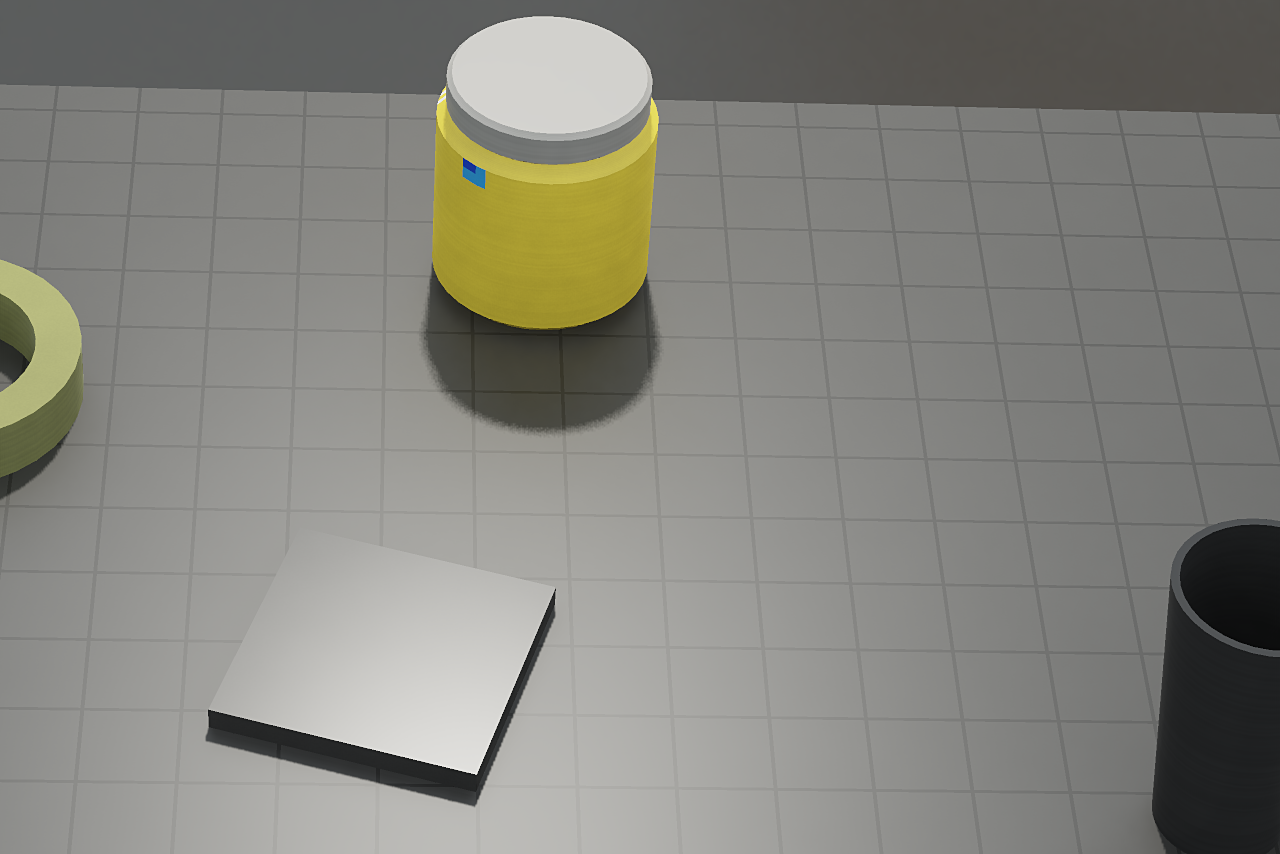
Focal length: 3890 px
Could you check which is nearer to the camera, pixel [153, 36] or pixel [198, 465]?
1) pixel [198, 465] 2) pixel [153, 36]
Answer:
1
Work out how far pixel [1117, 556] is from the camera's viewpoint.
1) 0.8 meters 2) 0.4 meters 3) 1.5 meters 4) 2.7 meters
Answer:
3
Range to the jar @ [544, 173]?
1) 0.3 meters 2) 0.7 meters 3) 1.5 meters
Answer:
3
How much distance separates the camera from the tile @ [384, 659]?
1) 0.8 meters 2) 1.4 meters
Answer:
2
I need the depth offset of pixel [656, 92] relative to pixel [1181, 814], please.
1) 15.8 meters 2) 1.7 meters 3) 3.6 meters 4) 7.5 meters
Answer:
2
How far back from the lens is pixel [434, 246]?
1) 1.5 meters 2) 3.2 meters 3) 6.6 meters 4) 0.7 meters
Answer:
1
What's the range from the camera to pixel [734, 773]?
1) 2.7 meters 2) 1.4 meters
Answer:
2
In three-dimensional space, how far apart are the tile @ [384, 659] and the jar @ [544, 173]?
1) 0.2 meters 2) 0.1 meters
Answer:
1
